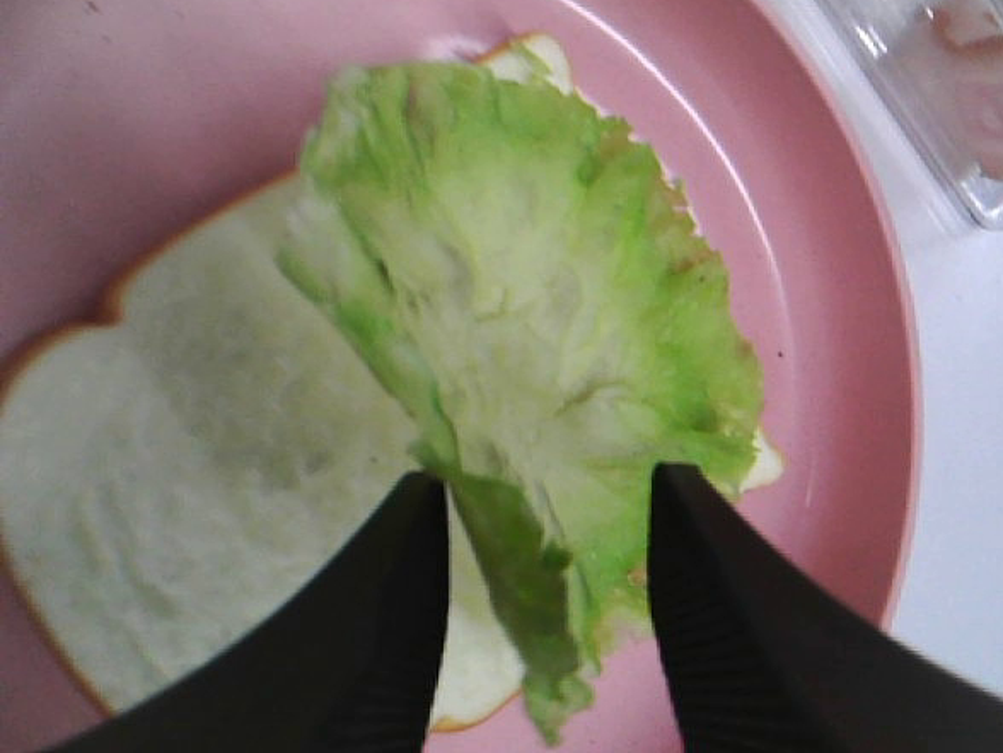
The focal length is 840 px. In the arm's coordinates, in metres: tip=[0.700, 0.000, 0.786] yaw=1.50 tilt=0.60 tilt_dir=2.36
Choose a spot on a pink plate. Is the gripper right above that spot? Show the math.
Pink plate: at (168, 60)
Going straight down, the gripper lands at: (428, 481)
Gap right in the picture ≈ -0.051 m
Gap up in the picture ≈ 0.078 m
Picture right, in the arm's axes = (cos(yaw), sin(yaw)) = (cos(1.50), sin(1.50)) = (0.071, 0.997)
Picture up, in the arm's axes = (-sin(yaw), cos(yaw)) = (-0.997, 0.071)
Move = gap right * picture right + gap up * picture up = -0.051 * (0.071, 0.997) + 0.078 * (-0.997, 0.071) = (-0.081, -0.045) m
Target = tip + move = (0.700, 0.000) + (-0.081, -0.045) = (0.619, -0.045) m
Distance to move = sqrt((-0.081)^2 + (-0.045)^2) = 0.093 m
Lined up (within 0.02 m)? 0.093 >= 0.02, so no
